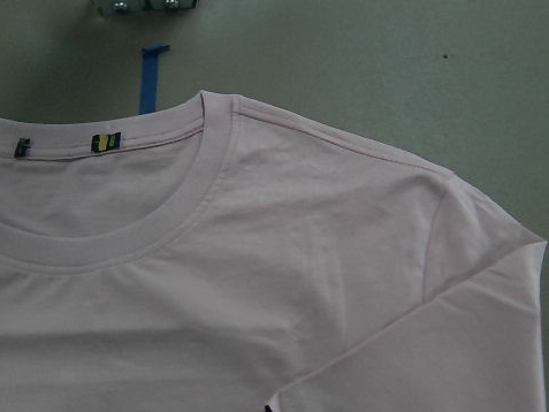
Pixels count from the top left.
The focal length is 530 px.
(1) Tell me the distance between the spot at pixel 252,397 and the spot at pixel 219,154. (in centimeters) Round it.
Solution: Around 13 centimeters.
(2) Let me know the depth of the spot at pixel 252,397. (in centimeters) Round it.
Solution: The depth is 26 centimeters.
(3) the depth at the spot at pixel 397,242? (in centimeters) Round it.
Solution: Depth: 28 centimeters.
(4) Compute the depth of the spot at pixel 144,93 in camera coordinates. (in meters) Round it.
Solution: Looks like 0.33 meters.
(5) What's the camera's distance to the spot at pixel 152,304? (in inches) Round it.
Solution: The camera is 11 inches from the spot at pixel 152,304.
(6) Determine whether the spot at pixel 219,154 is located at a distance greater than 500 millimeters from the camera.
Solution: No
